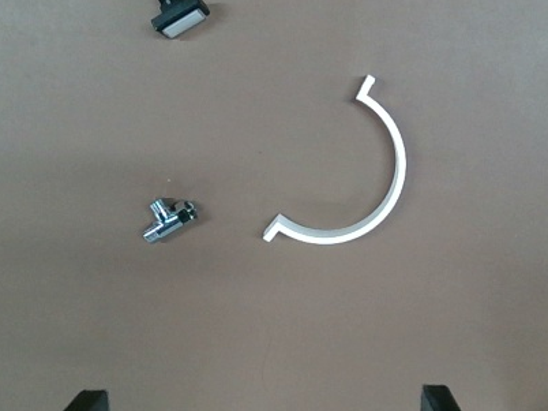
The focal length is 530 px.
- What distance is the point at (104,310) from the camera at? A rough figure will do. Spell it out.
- Fifty-nine centimetres.
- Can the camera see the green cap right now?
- No.
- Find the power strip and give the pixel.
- Not in the image.
